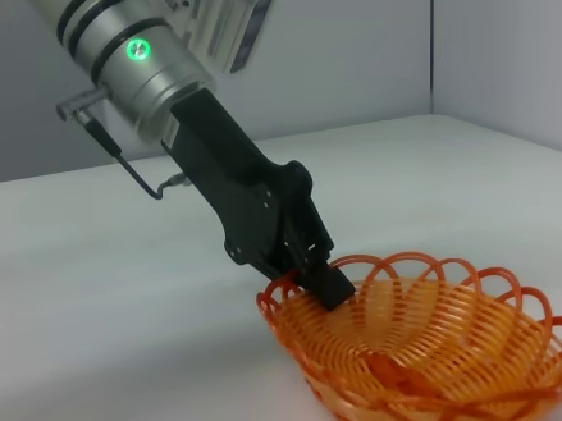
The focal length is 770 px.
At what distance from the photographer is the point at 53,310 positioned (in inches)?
19.83

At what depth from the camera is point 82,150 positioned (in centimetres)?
120.7

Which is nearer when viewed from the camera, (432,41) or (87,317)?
(87,317)

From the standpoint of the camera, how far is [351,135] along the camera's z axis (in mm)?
887

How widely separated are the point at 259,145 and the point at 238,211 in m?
0.470

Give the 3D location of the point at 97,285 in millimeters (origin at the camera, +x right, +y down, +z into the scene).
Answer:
(-127, 52, 535)

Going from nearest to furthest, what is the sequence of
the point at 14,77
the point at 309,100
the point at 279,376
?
1. the point at 279,376
2. the point at 309,100
3. the point at 14,77

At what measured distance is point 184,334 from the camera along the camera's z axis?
1.506 ft

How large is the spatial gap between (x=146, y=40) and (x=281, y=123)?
498 millimetres

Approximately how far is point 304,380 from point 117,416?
96 millimetres

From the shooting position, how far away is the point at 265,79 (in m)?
0.888

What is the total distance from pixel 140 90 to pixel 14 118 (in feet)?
2.689

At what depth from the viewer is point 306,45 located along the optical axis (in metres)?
0.890

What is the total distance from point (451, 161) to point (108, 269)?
36.0 centimetres

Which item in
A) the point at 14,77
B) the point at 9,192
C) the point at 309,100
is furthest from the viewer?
the point at 14,77

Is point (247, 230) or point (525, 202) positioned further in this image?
point (525, 202)

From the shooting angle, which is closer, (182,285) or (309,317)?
(309,317)

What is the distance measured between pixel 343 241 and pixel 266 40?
369mm

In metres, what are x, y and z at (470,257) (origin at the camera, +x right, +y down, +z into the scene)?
(0.129, 0.032, 0.534)

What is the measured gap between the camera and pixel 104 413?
0.387m

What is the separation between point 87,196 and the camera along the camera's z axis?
2.427 feet

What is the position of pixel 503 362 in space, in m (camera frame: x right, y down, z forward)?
(0.102, 0.070, 0.362)

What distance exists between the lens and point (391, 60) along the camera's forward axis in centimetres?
92.9
